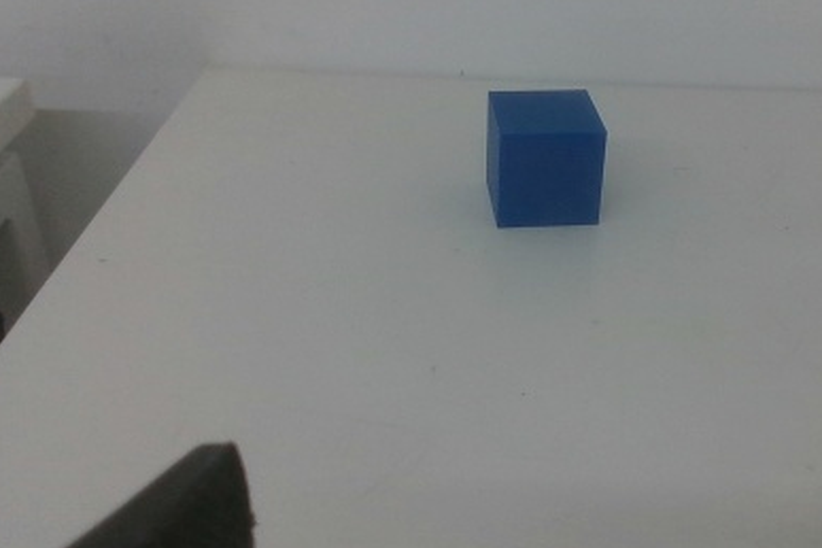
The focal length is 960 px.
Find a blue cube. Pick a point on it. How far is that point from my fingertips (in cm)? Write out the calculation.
Where the fingertips would meet: pixel (552, 507), depth ≈ 11.9 cm
Blue cube: pixel (546, 130), depth ≈ 44.2 cm
Ahead = object depth - fingertip depth = 44.2 - 11.9 = 32.3 cm
Right of the fingertips ≈ 0.8 cm
Down from the fingertips ≈ -8.9 cm
Straight-line distance = √(ahead² + right² + down²) = √(32.3² + 0.8² + (-8.9)²) = 33.5 cm
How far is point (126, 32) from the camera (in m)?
0.620
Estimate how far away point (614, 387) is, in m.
0.374
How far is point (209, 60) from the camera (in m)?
0.631
